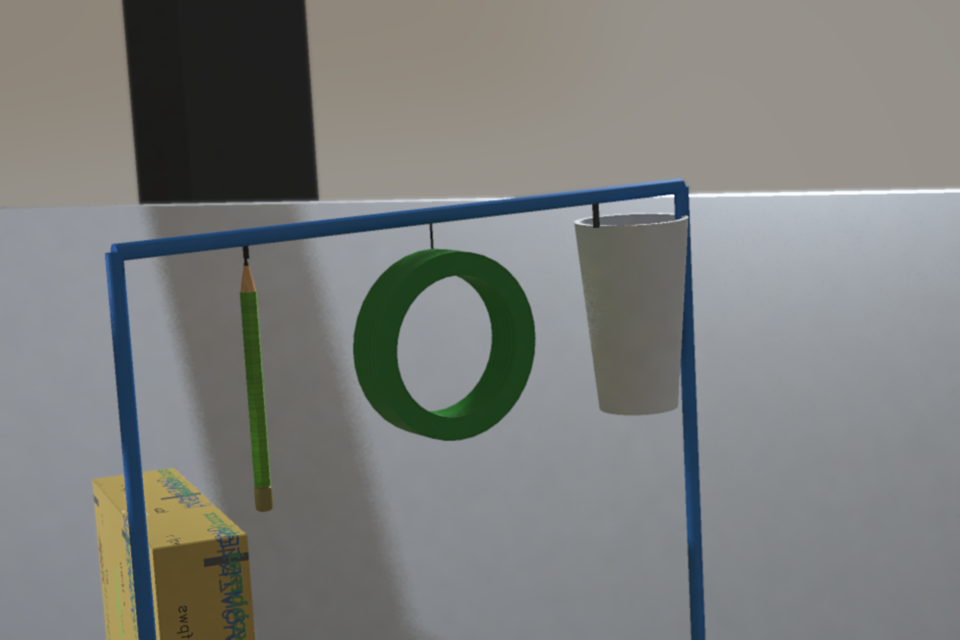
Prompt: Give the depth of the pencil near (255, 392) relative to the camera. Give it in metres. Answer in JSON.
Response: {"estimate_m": 0.93}

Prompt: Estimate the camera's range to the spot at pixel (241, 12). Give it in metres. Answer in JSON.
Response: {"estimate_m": 4.16}

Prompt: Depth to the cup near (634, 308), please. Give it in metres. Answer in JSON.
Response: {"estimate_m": 1.05}

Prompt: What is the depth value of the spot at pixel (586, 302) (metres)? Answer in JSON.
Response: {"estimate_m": 1.07}

